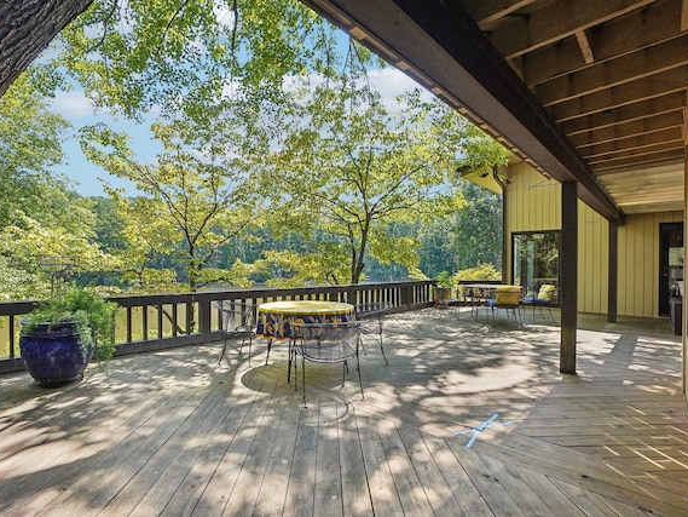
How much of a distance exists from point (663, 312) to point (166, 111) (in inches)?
434

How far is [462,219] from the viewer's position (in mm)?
18831

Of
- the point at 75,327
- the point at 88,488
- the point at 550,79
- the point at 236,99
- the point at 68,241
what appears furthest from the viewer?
the point at 68,241

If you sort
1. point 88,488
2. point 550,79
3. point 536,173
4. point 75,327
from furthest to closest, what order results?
point 536,173
point 75,327
point 550,79
point 88,488

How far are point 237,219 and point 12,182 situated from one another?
5867 millimetres

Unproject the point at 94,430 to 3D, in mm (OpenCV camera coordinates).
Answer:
(-1665, 1146, 2461)

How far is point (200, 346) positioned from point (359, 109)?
5.88m

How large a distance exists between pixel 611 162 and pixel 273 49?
4.49 m

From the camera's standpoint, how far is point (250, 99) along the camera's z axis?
20.3 feet

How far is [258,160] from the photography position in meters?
8.35

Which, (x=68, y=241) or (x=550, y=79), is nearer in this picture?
(x=550, y=79)

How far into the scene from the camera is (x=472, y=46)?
1.84m

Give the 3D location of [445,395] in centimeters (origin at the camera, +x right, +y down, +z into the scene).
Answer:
(88, 119, 330)

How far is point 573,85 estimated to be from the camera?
258cm

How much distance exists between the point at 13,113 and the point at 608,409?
12815 millimetres

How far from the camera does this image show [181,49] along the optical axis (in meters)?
5.19

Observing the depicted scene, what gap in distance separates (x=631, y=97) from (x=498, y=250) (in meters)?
17.0

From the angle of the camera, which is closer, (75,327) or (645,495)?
(645,495)

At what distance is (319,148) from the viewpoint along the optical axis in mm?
8620

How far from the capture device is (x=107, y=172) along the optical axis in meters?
7.87

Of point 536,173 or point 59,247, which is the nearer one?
point 59,247

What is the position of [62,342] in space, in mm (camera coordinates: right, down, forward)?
(-2464, 729, 3212)

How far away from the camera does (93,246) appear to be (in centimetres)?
751
